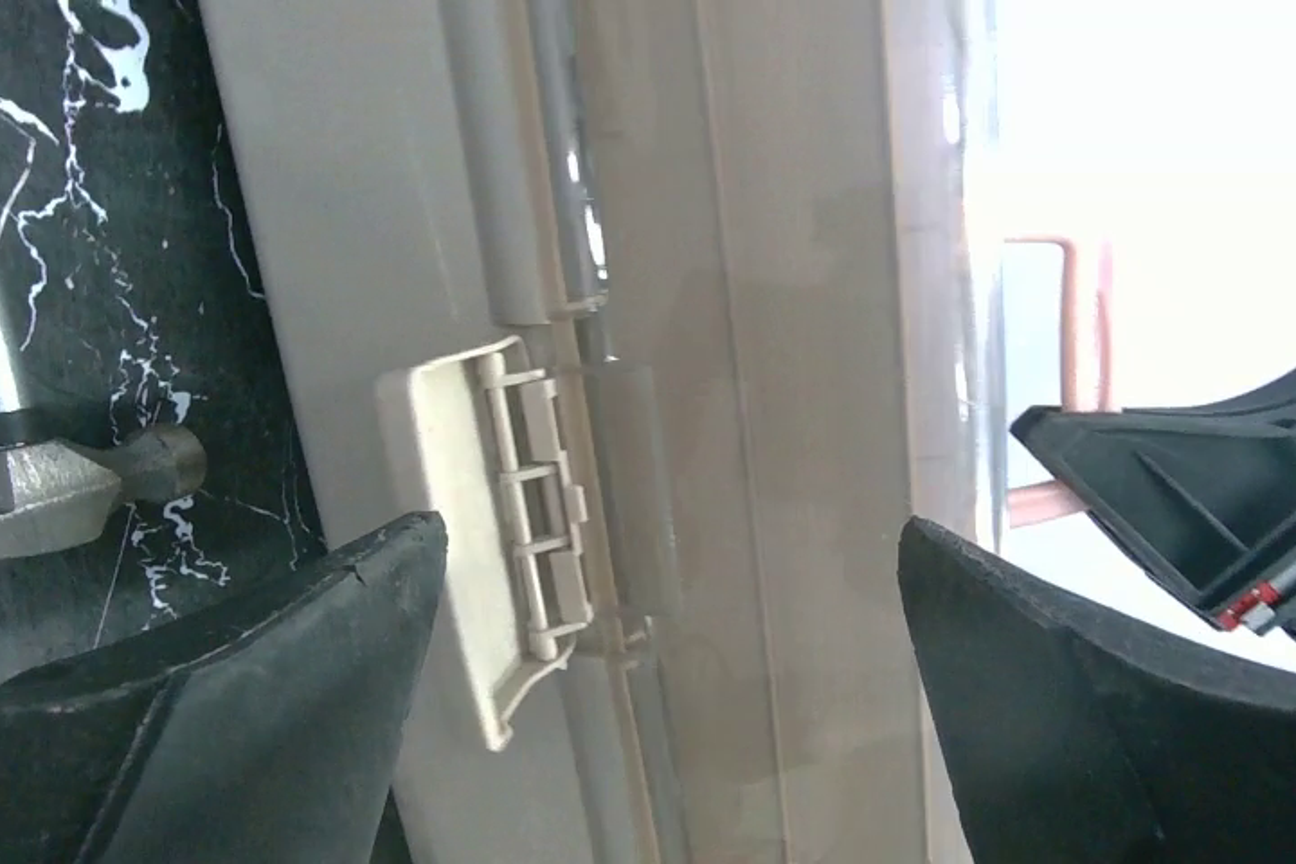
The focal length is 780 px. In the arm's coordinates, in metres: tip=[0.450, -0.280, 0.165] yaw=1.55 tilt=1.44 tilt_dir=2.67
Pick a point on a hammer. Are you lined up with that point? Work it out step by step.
Hammer: at (40, 486)
Where the gripper would land if lowered vertically: (100, 549)
Gap right in the image ≈ -0.027 m
Gap up in the image ≈ 0.010 m
Image right, in the arm's axes = (cos(yaw), sin(yaw)) = (cos(1.55), sin(1.55)) = (0.021, 1.000)
Image up, in the arm's axes = (-sin(yaw), cos(yaw)) = (-1.000, 0.021)
Move = gap right × image right + gap up × image up = -0.027 × (0.021, 1.000) + 0.010 × (-1.000, 0.021) = (-0.011, -0.027) m
New position = tip + move = (0.450, -0.280) + (-0.011, -0.027) = (0.439, -0.307) m
Length of the move = √((-0.011)² + (-0.027)²) = 0.029 m
Lined up (within 0.02 m)? 0.029 ≥ 0.02, so no
